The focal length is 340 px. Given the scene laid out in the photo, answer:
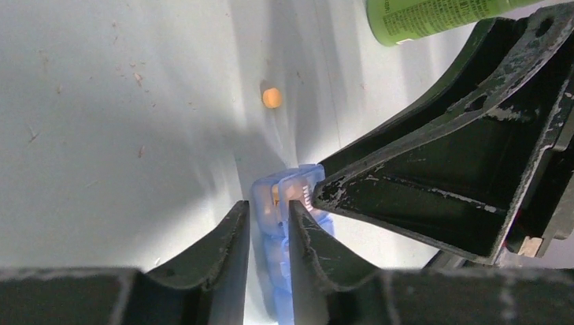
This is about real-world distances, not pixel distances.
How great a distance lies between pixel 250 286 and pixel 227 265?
9.6cm

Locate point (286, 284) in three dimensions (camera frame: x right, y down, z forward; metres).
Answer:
(-0.001, 0.060, 0.165)

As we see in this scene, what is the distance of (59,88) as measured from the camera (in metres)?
0.111

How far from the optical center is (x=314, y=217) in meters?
0.171

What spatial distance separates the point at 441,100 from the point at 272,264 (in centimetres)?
11.7

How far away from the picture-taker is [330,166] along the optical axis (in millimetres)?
186

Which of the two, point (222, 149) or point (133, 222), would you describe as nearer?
point (133, 222)

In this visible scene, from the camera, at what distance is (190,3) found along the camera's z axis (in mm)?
150

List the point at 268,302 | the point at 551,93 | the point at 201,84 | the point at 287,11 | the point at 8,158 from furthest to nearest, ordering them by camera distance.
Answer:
the point at 287,11 → the point at 268,302 → the point at 201,84 → the point at 551,93 → the point at 8,158

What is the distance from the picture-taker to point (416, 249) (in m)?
0.318

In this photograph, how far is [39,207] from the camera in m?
0.105

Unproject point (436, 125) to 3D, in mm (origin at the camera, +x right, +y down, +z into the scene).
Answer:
(62, -16, 144)

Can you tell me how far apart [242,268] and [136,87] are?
81 millimetres

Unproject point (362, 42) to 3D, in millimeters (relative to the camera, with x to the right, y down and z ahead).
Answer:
(56, -89, 258)

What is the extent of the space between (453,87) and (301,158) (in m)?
0.087

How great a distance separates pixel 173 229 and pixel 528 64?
0.149m

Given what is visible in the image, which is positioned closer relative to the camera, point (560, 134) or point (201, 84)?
point (560, 134)

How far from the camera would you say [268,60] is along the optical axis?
184mm

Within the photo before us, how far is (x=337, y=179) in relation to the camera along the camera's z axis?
0.515 feet

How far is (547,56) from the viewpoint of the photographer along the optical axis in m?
0.121

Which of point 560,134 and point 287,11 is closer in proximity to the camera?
point 560,134

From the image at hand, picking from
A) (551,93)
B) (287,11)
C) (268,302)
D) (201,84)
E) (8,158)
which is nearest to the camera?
(8,158)

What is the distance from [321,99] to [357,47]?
2.45 inches
